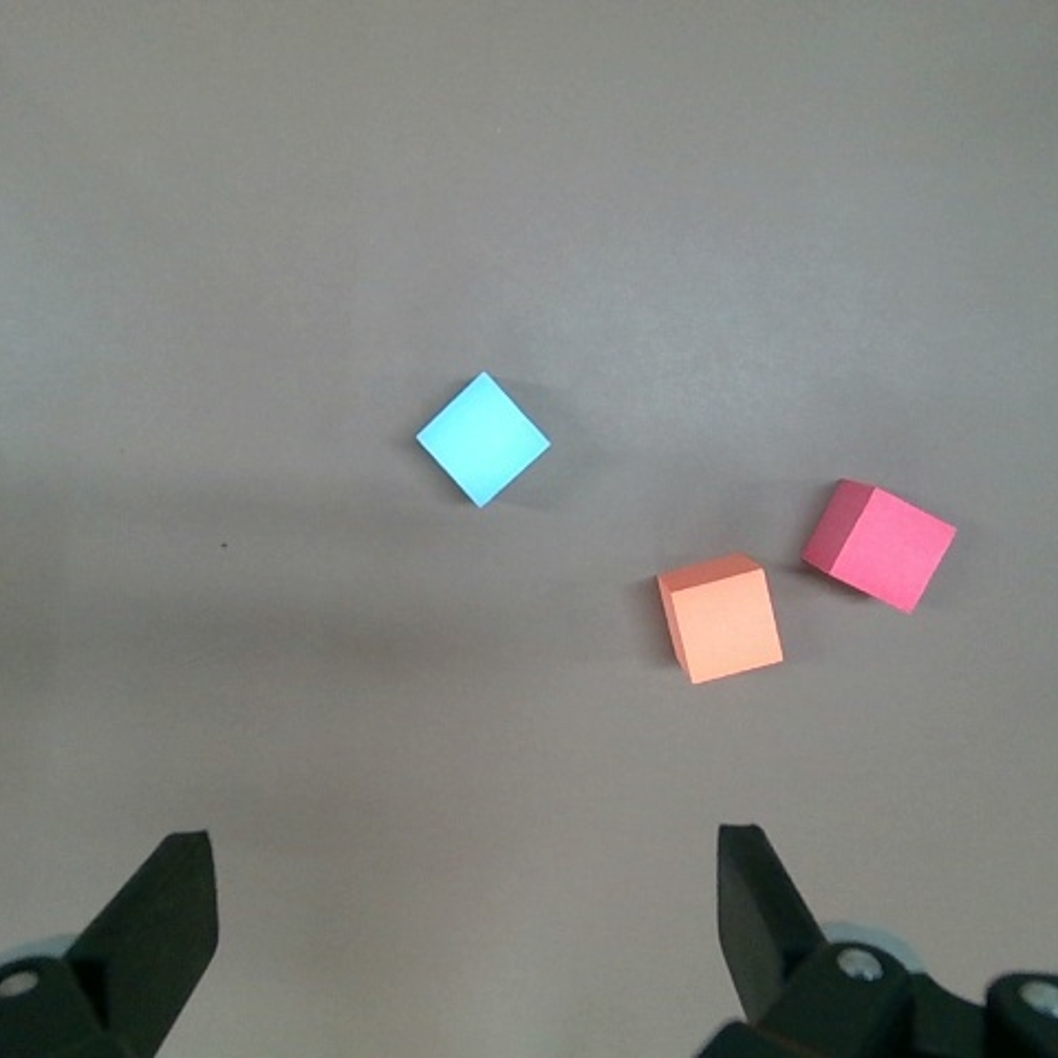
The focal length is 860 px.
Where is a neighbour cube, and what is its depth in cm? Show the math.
Location: (717, 600)
Opposite edges: (707, 562), (735, 674)
Span in the image = √((735 - 707)² + (674 - 562)²) = 115 px
True span ≈ 7.4 cm
Distance from the camera = focal length × true span / span in the image = 860 × 7.4 / 115 = 55.3 cm
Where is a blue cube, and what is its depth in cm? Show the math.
Location: (481, 439)
Opposite edges: (450, 404), (516, 477)
Span in the image = √((516 - 450)² + (477 - 404)²) = 98 px
True span ≈ 6.1 cm
Distance from the camera = focal length × true span / span in the image = 860 × 6.1 / 98 = 53.5 cm
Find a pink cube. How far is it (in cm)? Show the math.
Location: (882, 545)
Opposite edges: (824, 515), (934, 572)
Span in the image = √((934 - 824)² + (572 - 515)²) = 124 px
True span ≈ 7.7 cm
Distance from the camera = focal length × true span / span in the image = 860 × 7.7 / 124 = 53.4 cm
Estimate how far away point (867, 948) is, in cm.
11.0
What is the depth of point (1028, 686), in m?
0.61
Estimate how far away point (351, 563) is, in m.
0.59
